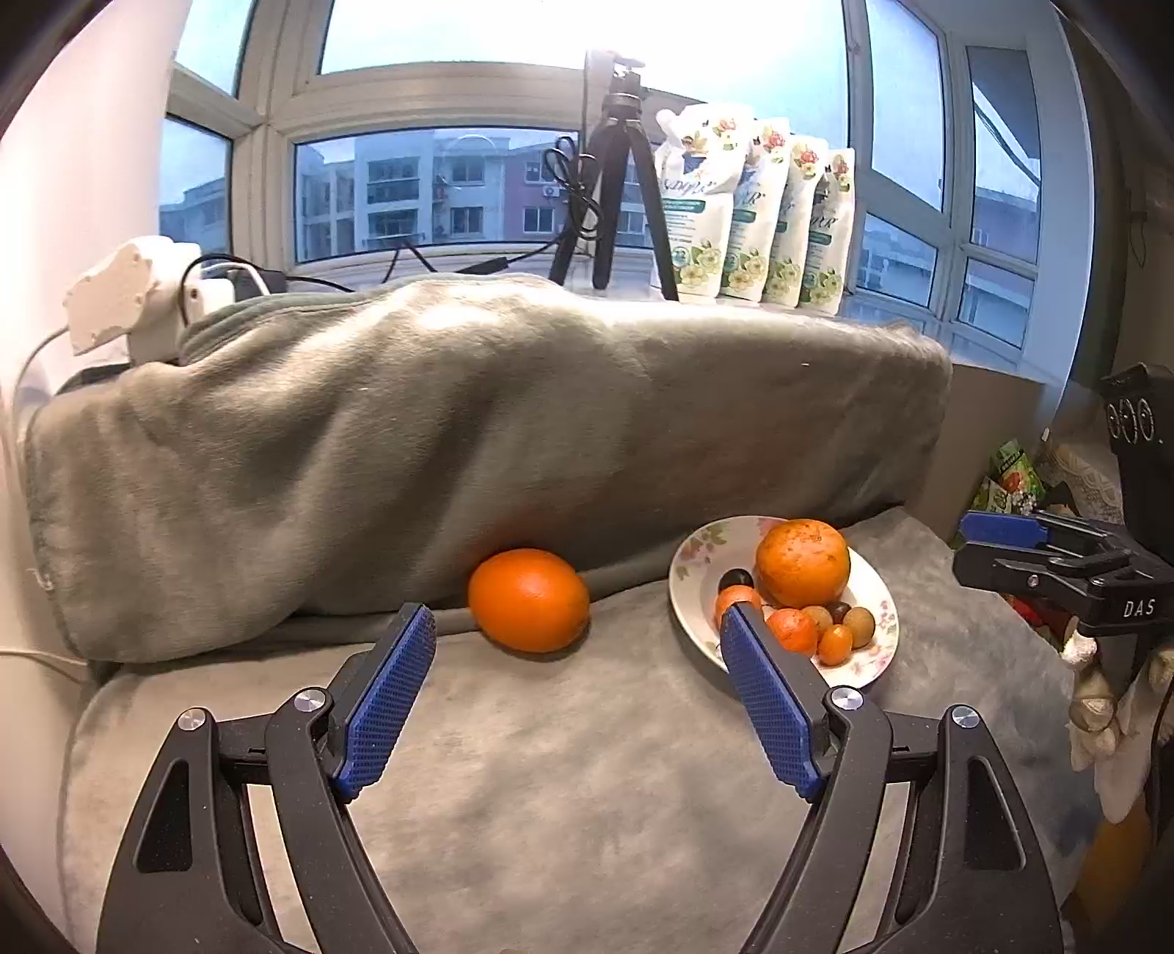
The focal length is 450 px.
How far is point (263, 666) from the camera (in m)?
0.23
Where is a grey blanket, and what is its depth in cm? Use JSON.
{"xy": [328, 452], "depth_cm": 19.8}
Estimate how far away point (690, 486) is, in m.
0.31
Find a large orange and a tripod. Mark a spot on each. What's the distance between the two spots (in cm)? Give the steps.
Large orange: pixel (527, 597), depth ≈ 25.3 cm
Tripod: pixel (617, 133), depth ≈ 26.7 cm
Difference across the image ≈ 34.0 cm
Depth difference = 26.7 − 25.3 = 1.4 cm
Straight-line distance = √(difference across the image² + depth difference²) = √(34.0² + 1.4²) = 34.0 cm
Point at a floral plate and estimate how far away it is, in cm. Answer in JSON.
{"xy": [723, 544], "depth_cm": 34.3}
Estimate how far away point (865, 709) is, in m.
0.07
